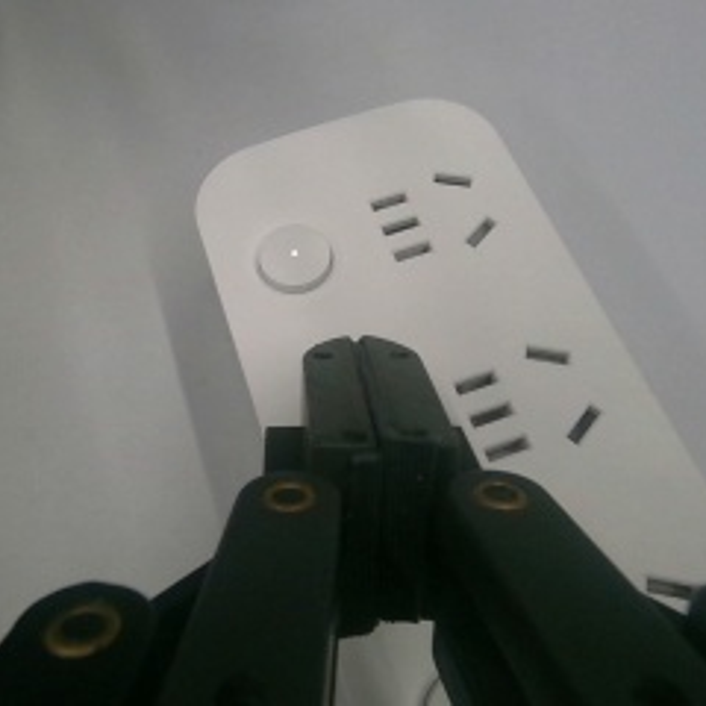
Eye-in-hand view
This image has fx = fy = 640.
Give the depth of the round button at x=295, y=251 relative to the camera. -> 13 cm
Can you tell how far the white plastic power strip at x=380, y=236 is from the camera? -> 13 cm
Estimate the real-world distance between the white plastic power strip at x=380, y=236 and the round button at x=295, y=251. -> 2 cm
